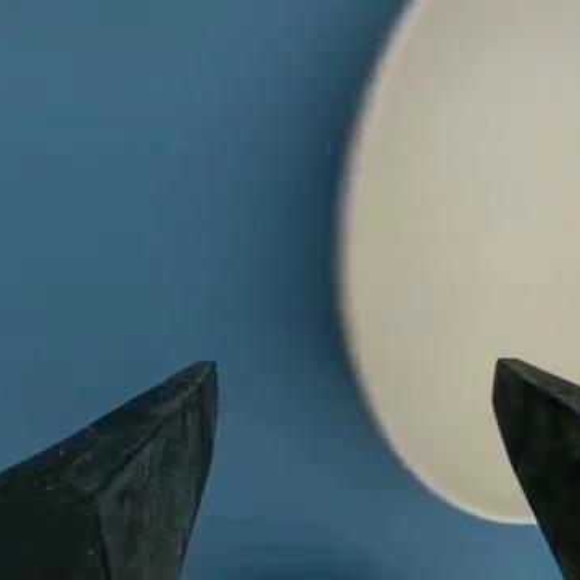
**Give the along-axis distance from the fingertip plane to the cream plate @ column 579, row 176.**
About 0.088 m.

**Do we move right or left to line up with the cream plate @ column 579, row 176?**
Right, judging by the image.

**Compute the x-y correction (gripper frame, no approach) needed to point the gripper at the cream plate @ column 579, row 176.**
Go 0.084 m to the right and 0.032 m up.

